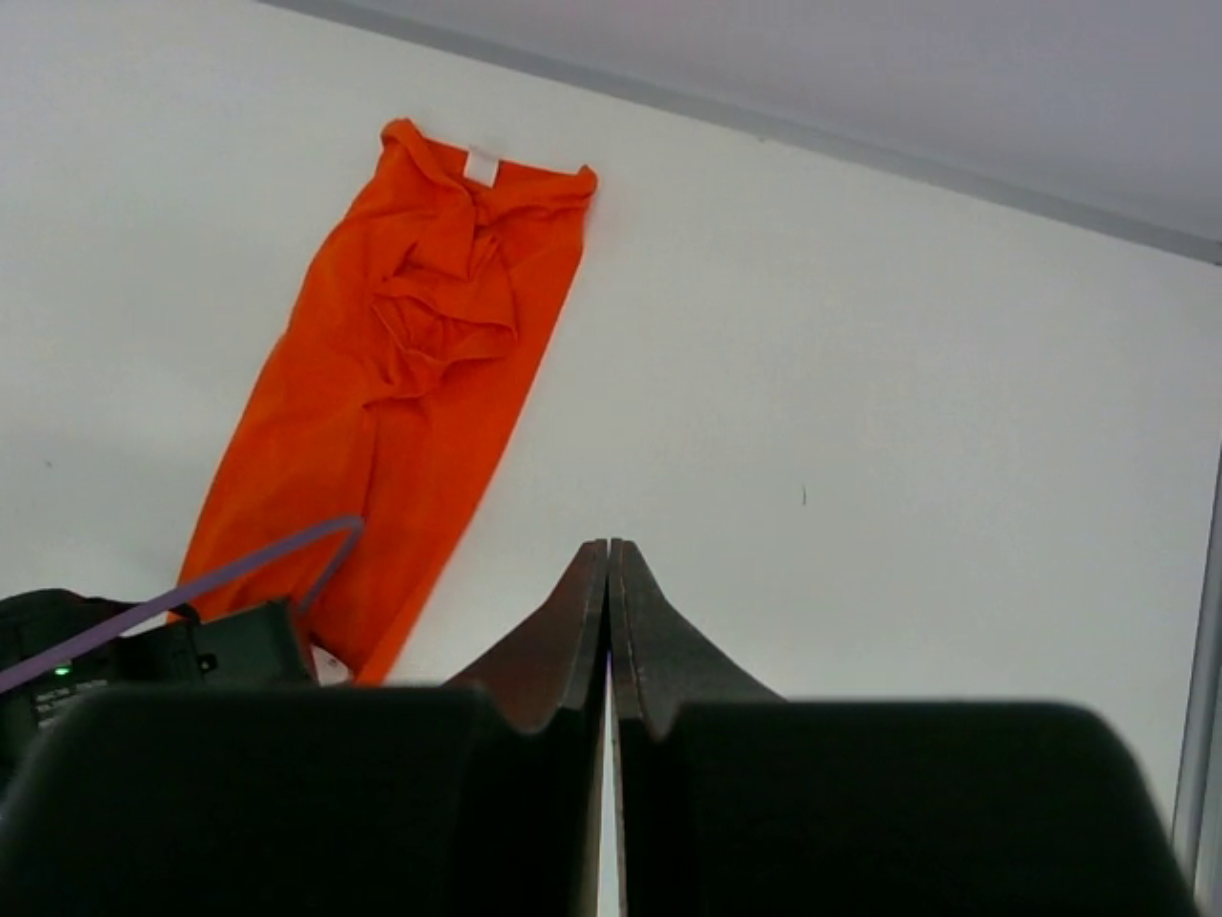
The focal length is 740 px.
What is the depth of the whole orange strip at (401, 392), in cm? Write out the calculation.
Real size ≈ 19.8 cm
Endpoints: (280, 336), (506, 440)
Apparent size = √((506 − 280)² + (440 − 336)²) = 249 px
Distance = focal length × real size / apparent size = 740 × 19.8 / 249 = 58.8 cm
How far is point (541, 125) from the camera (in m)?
0.67
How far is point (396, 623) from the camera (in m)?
0.53
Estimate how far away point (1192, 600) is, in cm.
59.5
